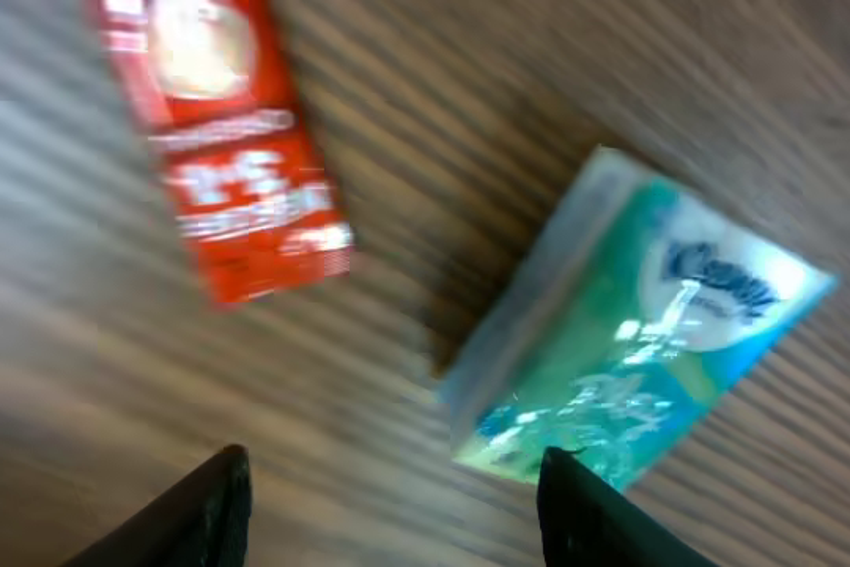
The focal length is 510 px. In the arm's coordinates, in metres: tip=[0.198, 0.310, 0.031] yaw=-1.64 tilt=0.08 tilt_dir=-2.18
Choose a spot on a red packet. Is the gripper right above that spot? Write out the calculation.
Red packet: at (195, 49)
Going straight down, the gripper lands at: (383, 345)
Gap right in the picture ~ -0.033 m
Gap up in the picture ~ 0.071 m
Picture right, in the arm's axes = (cos(yaw), sin(yaw)) = (cos(-1.64), sin(-1.64)) = (-0.069, -0.998)
Picture up, in the arm's axes = (-sin(yaw), cos(yaw)) = (0.998, -0.069)
Move = gap right * picture right + gap up * picture up = -0.033 * (-0.069, -0.998) + 0.071 * (0.998, -0.069) = (0.073, 0.028) m
Target = tip + move = (0.198, 0.310) + (0.073, 0.028) = (0.271, 0.338) m
Length of the move = sqrt(0.073**2 + 0.028**2) = 0.078 m
Lined up (within 0.02 m)? 0.078 >= 0.02, so no
